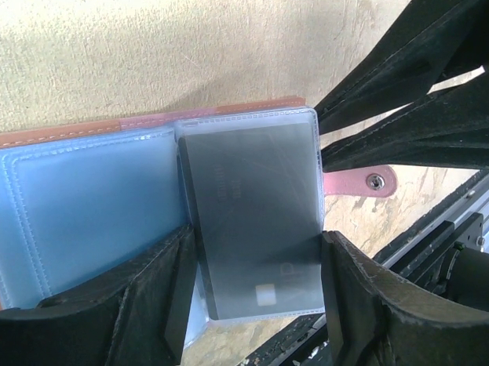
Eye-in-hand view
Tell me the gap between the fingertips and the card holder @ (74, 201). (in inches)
The gap is 2.8 in.
